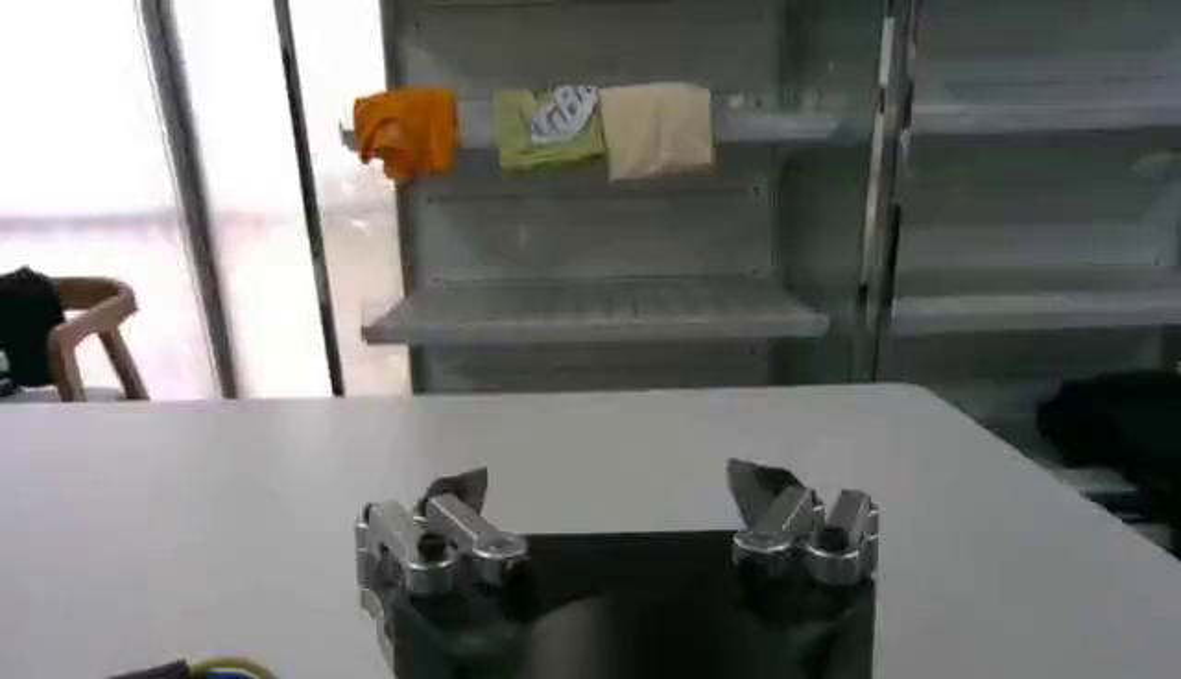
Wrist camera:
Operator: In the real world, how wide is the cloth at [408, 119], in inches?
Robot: Maybe 7.1 inches.
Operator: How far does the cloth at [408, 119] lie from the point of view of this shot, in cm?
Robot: 107.2 centimetres, roughly.
